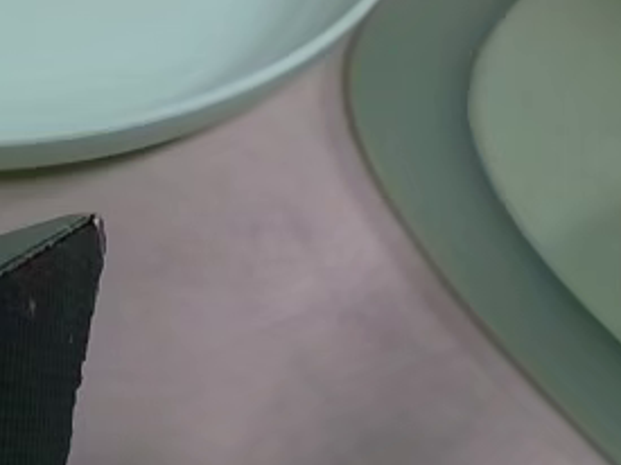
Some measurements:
depth from camera for point 251,82
I need it in mm.
Answer: 165 millimetres.
Please verify whether the lens is less than 90 millimetres from point 394,256.
Answer: Nope.
How far does the camera sit from point 308,249 in mm?
Answer: 169 millimetres.
camera to point 466,310 distance pls
I need it in mm.
Answer: 165 millimetres.
Range to point 134,41 in mm?
Answer: 191 millimetres.
